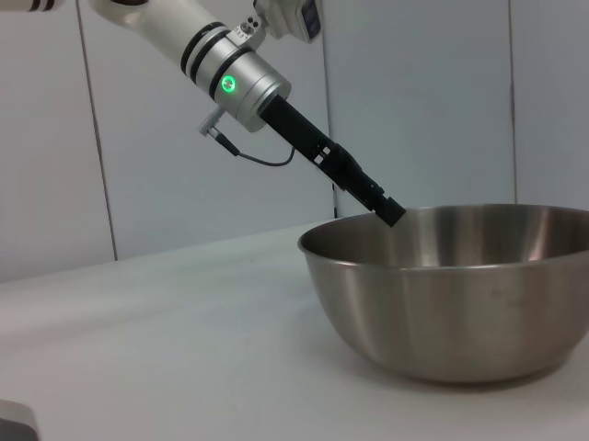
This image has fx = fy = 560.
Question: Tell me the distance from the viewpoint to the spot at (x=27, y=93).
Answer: 763 mm

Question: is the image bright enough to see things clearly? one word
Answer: Yes

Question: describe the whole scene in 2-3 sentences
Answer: A large metal bowl sits on a white surface at the right, in front of pale wall panels with dark vertical seams. A silver and white robot arm with a glowing green ring comes in from the top left, with a slim black tool angled down toward the bowl's rim. A small grey object is partly visible in the bottom left corner.

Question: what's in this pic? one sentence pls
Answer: A robot arm with a long black end tool reaching down toward a brushed metal bowl on a white surface.

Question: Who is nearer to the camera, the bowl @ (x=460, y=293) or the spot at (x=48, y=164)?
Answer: the bowl @ (x=460, y=293)

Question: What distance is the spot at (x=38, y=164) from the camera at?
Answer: 783 mm

